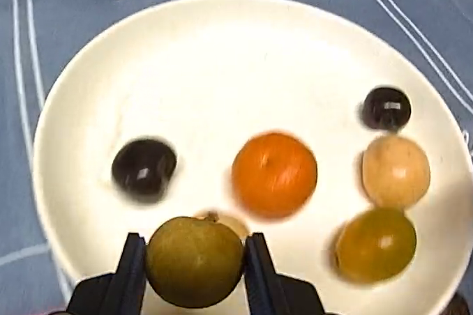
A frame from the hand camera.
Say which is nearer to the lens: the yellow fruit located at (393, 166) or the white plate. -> yellow fruit
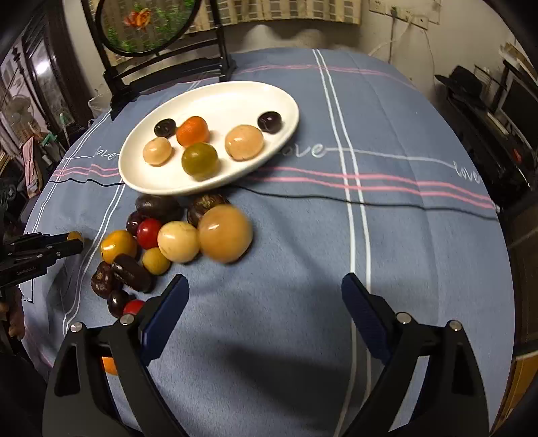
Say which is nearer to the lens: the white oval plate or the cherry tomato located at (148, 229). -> cherry tomato
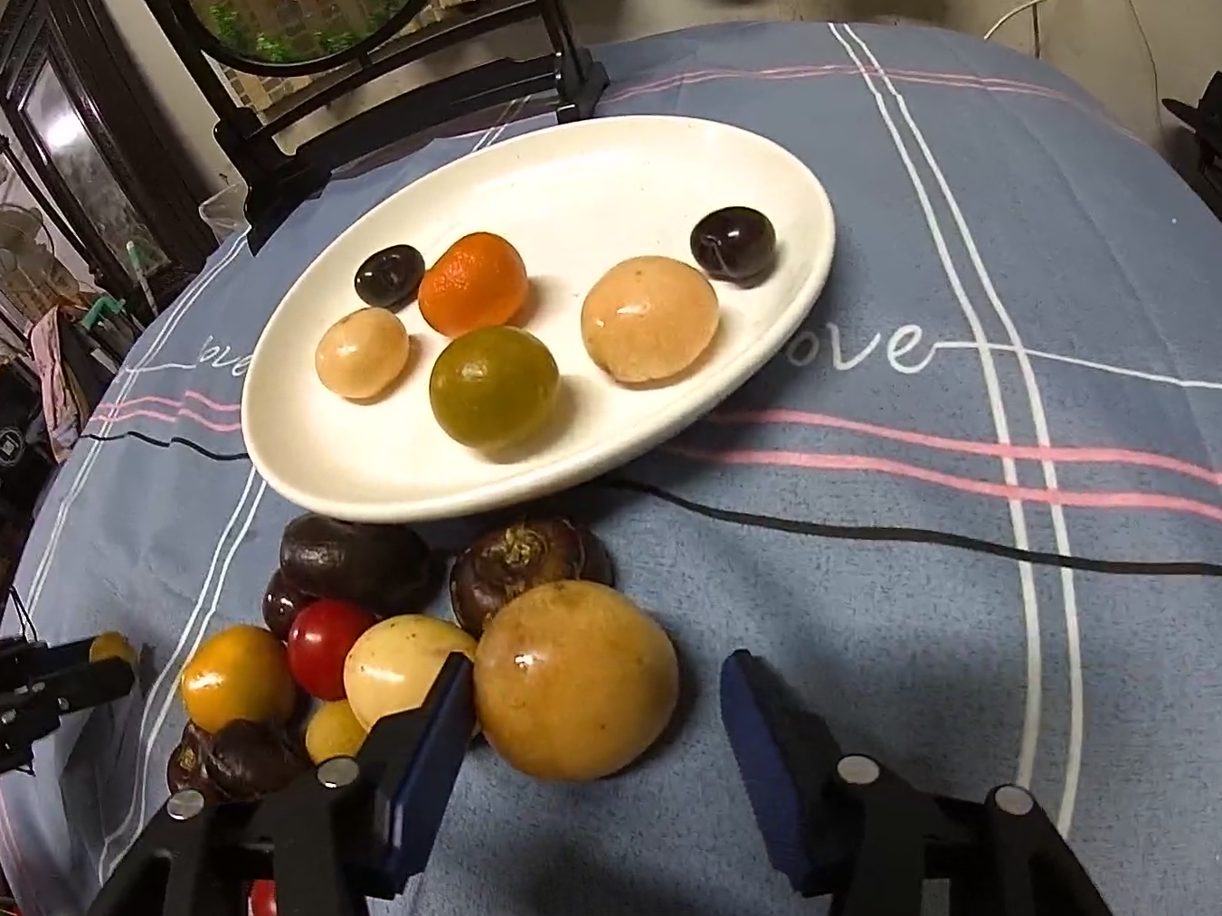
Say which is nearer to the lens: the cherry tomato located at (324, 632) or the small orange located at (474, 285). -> cherry tomato
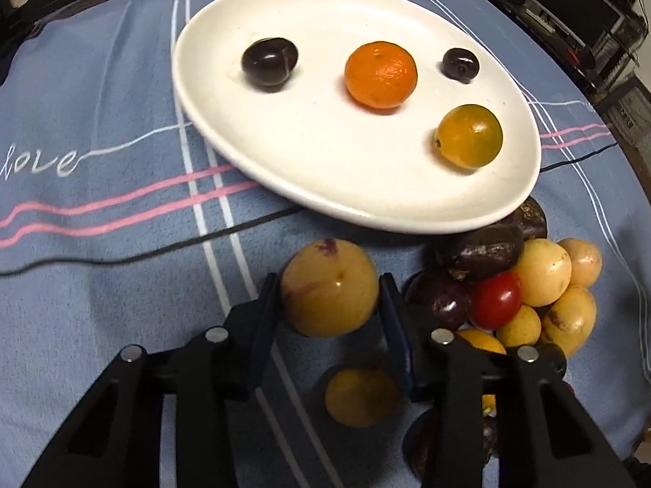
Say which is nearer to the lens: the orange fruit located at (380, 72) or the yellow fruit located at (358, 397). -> yellow fruit
